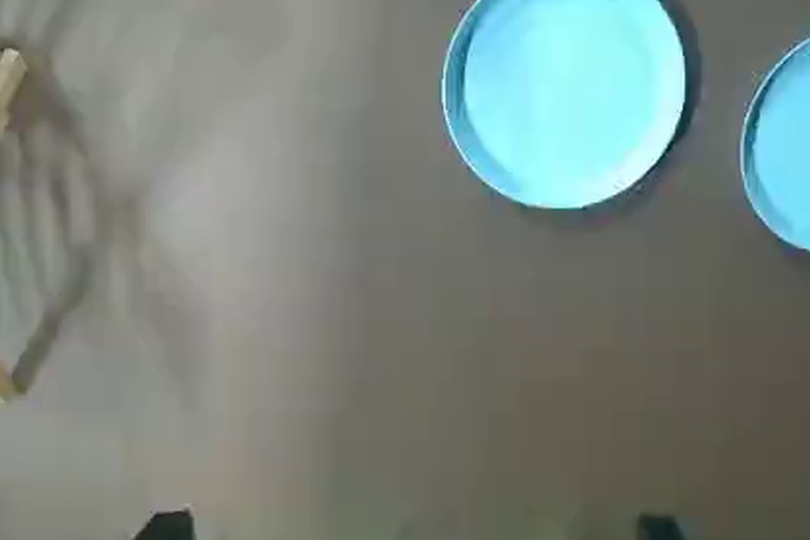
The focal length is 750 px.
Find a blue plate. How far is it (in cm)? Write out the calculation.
Pixel: (564, 74)
Edges: (442, 83), (683, 83)
Apparent size = 683 - 442 = 241 px
True size ≈ 18.8 cm
Distance from the camera = focal length * true size / apparent size = 750 * 18.8 / 241 = 58.5 cm
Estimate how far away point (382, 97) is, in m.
0.59
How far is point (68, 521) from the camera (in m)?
0.69
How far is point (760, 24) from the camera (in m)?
0.58
